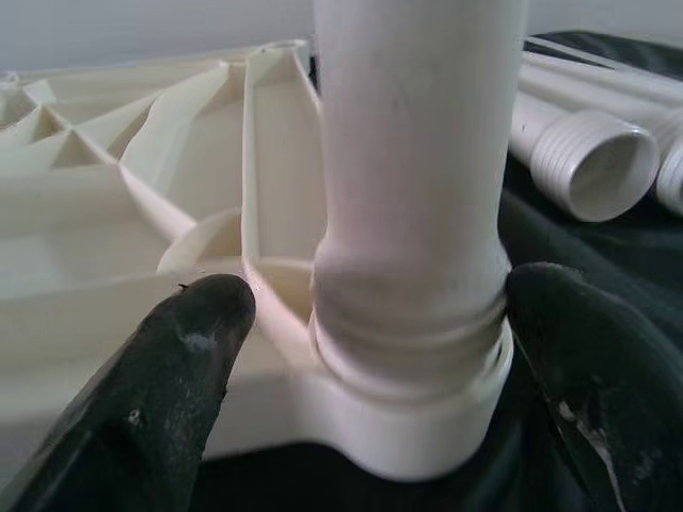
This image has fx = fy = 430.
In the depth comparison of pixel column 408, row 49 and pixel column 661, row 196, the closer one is pixel column 408, row 49.
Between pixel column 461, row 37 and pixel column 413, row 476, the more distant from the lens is pixel column 413, row 476.
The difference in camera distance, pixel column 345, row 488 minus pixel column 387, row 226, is three centimetres.
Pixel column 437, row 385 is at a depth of ten centimetres.
